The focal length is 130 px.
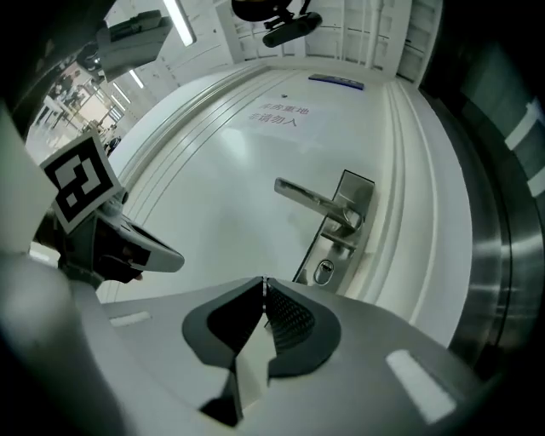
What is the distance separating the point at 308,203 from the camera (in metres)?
0.17

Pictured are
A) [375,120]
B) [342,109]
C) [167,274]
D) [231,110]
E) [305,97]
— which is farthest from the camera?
[231,110]

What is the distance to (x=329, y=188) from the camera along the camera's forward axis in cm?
23.9

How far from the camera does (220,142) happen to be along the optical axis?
35.4cm

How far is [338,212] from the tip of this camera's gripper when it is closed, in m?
0.12

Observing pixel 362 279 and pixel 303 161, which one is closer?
pixel 362 279

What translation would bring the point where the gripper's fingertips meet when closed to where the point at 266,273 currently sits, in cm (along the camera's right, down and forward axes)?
(-0.2, 4.6, 9.6)

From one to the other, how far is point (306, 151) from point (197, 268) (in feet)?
1.17

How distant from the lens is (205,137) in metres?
0.39

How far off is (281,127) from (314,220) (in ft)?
0.96

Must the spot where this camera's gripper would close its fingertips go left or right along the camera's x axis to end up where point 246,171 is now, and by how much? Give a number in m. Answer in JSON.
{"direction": "left", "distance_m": 0.052}

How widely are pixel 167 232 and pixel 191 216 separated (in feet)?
0.28

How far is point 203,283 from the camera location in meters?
0.21

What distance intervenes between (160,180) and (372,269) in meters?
0.60

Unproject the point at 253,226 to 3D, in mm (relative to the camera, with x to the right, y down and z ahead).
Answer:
(-34, 21, 238)

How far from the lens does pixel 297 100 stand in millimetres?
387

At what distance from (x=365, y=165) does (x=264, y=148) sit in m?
0.25

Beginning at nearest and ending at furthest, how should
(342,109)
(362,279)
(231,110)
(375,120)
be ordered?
(362,279)
(375,120)
(342,109)
(231,110)

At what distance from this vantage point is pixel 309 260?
19.0 cm

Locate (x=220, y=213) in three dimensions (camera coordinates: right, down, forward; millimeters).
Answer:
(-107, -3, 260)

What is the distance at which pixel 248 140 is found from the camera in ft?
1.09

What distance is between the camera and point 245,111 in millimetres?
410

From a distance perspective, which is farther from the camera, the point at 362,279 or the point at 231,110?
the point at 231,110

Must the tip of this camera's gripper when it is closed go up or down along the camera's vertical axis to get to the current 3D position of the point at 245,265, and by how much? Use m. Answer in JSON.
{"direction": "down", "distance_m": 0.036}

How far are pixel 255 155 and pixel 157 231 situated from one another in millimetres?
332

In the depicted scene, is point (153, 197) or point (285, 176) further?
point (153, 197)

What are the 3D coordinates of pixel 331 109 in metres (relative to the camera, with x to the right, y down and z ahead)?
(0.206, -0.361, 0.340)
